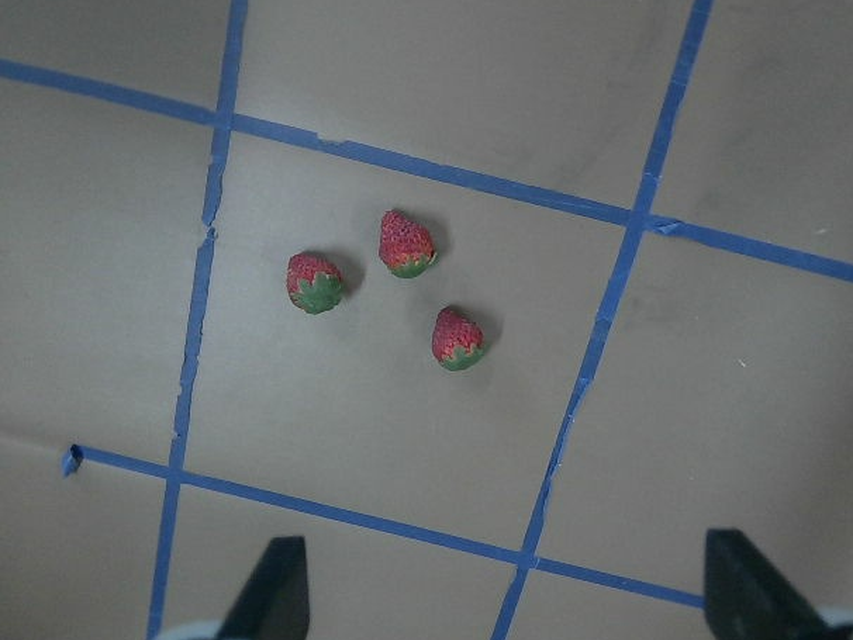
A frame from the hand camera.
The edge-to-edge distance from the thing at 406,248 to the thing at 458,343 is 3.0 cm.
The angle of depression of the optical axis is 72 degrees.
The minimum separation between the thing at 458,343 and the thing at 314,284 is 5.6 cm.
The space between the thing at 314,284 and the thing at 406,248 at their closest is 2.7 cm.
